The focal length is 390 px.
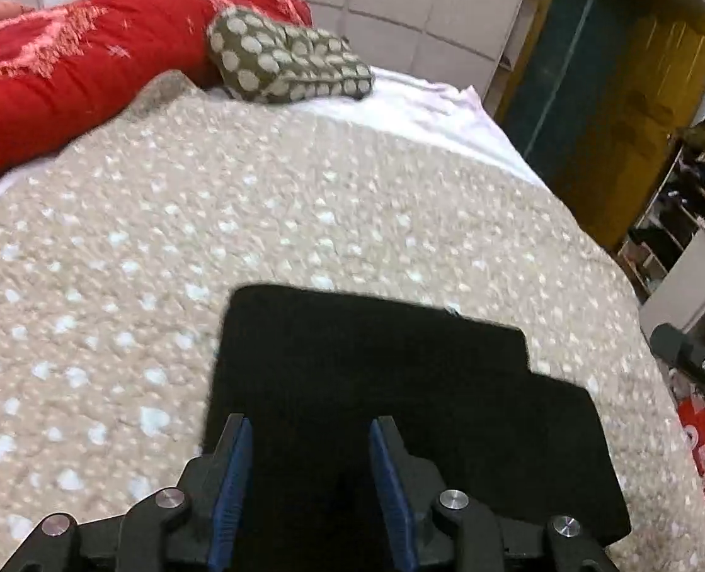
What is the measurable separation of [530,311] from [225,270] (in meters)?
0.29

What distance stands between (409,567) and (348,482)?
10.7cm

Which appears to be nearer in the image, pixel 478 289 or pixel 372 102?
pixel 478 289

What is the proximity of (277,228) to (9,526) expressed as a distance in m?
0.30

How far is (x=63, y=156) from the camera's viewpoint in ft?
1.14

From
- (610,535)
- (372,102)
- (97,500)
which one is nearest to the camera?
(97,500)

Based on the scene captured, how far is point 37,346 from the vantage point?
18.0 cm

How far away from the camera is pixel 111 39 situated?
1.338 feet

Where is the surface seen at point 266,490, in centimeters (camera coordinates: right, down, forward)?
(-3.5, 8.6, 14.5)

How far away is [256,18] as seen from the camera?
587mm

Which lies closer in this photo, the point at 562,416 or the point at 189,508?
the point at 189,508

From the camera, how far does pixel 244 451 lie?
98 mm

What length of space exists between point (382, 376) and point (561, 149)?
3.55 m

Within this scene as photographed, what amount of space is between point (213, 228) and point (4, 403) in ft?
0.71

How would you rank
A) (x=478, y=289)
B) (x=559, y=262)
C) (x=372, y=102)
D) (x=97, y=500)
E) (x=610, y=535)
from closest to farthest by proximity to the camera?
1. (x=97, y=500)
2. (x=610, y=535)
3. (x=478, y=289)
4. (x=559, y=262)
5. (x=372, y=102)

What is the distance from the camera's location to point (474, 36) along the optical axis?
1732mm

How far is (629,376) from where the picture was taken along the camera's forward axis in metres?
0.34

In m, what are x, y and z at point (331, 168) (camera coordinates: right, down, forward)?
(-0.023, -0.142, 0.453)

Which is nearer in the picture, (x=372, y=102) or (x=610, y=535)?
(x=610, y=535)

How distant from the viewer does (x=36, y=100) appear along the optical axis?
0.30m

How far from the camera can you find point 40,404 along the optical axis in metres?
0.15

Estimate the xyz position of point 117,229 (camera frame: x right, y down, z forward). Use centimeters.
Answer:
(-19.1, -5.3, 27.7)

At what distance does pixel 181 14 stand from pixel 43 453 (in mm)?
700
